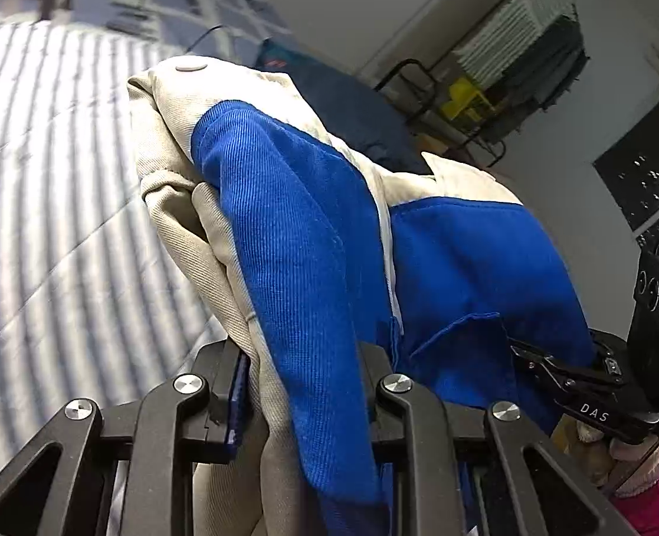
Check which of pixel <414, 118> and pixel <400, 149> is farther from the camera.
pixel <414, 118>

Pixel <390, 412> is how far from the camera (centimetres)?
about 7.9 cm

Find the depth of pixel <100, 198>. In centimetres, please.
about 23.6 cm

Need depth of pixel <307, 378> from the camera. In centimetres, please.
about 7.4 cm

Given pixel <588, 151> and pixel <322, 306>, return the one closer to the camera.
pixel <322, 306>

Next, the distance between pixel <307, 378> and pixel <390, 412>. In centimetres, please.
about 2.2 cm

